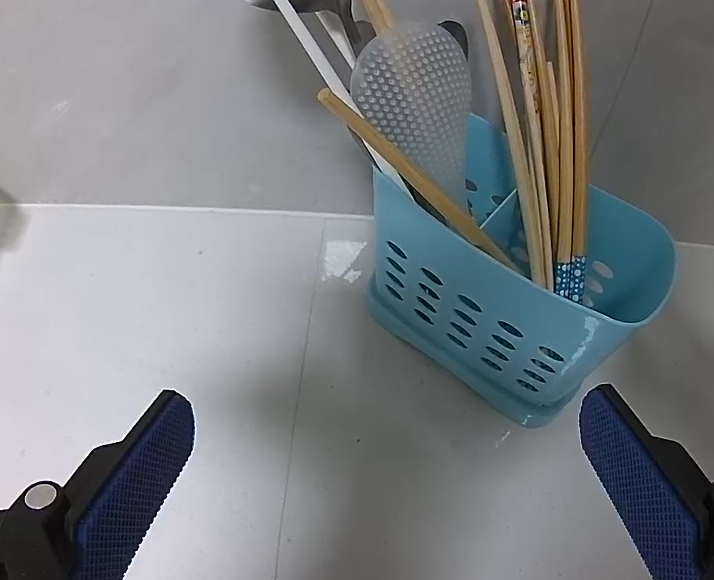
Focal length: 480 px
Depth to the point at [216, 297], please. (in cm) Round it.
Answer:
35 cm
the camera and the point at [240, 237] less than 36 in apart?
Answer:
yes
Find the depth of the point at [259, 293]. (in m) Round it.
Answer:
0.35 m
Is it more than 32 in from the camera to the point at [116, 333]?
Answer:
no
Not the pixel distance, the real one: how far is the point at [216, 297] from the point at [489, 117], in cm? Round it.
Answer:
23 cm
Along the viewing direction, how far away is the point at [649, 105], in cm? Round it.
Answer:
27 cm
